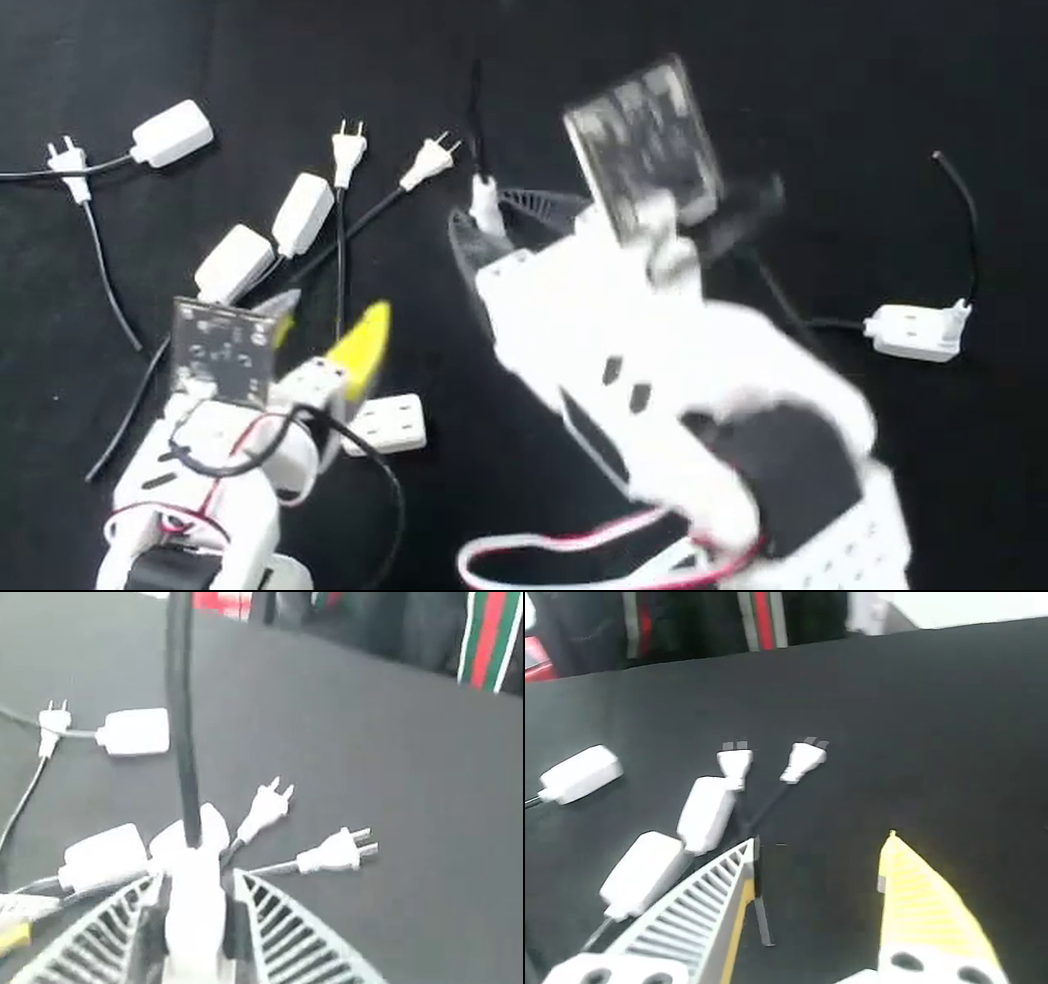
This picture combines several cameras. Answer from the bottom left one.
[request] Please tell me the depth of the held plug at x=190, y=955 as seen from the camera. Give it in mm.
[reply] 120
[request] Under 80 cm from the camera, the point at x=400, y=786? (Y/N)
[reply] Y
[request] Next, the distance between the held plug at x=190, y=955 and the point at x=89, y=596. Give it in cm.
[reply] 52.9
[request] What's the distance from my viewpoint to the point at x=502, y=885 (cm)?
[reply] 36.2
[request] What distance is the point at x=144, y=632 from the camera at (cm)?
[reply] 53.2
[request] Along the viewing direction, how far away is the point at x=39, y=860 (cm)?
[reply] 38.6
